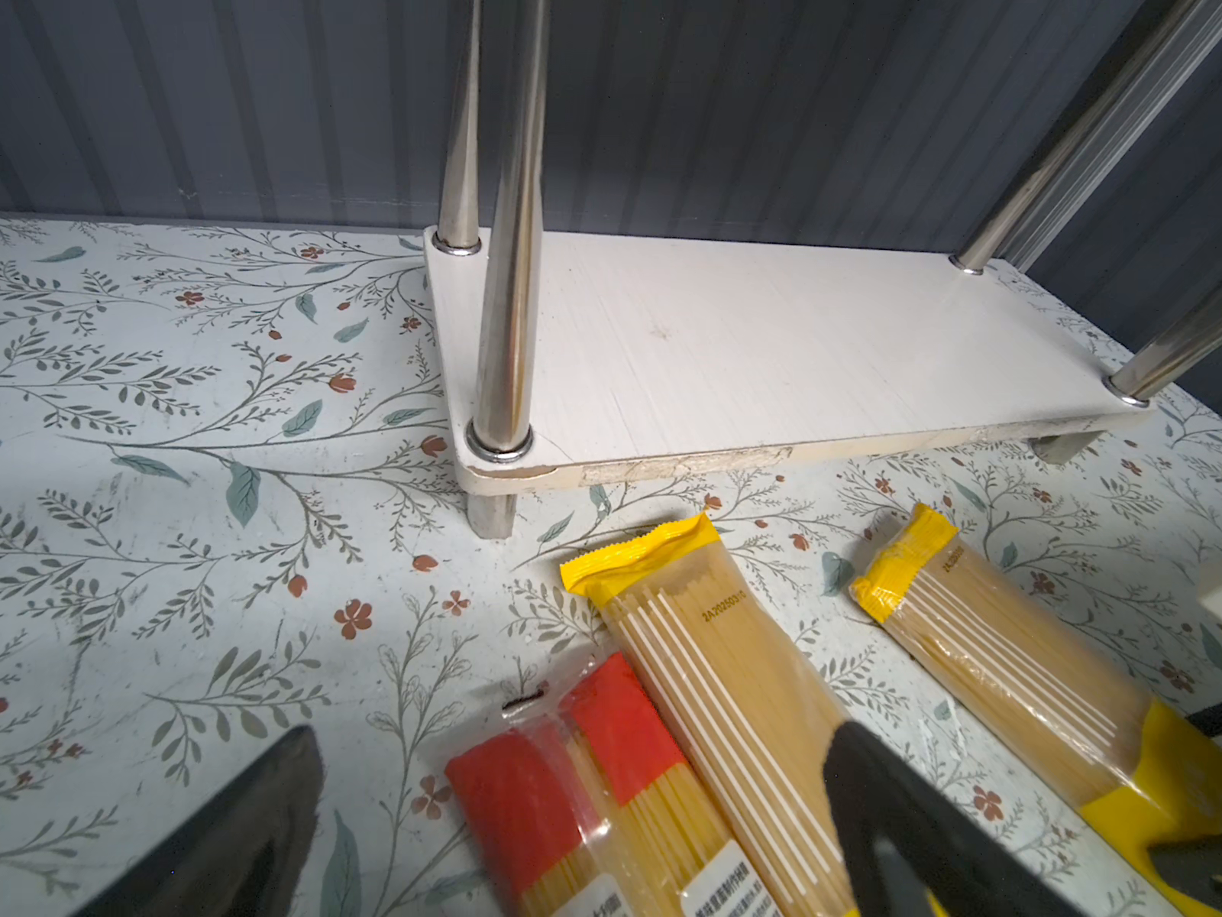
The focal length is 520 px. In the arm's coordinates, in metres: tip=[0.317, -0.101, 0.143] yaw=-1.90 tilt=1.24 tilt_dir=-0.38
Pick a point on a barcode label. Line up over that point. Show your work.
Barcode label: at (728, 889)
Spot straight below the gripper: (516, 862)
Gap right in the image ≈ 0.073 m
Gap up in the image ≈ -0.006 m
Image right, in the arm's axes = (cos(yaw), sin(yaw)) = (cos(-1.90), sin(-1.90)) = (-0.323, -0.946)
Image up, in the arm's axes = (-sin(yaw), cos(yaw)) = (0.946, -0.323)
Move = gap right * image right + gap up * image up = 0.073 * (-0.323, -0.946) + (-0.006) * (0.946, -0.323) = (-0.029, -0.067) m
Target = tip + move = (0.317, -0.101) + (-0.029, -0.067) = (0.288, -0.168) m
Distance to move = sqrt((-0.029)^2 + (-0.067)^2) = 0.073 m
Already lined up (within 0.02 m)? 0.073 >= 0.02, so no
